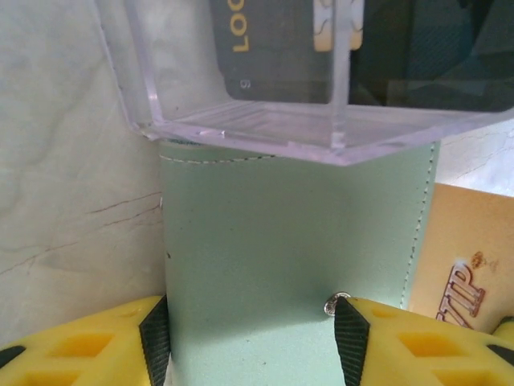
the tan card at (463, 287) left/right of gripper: Right.
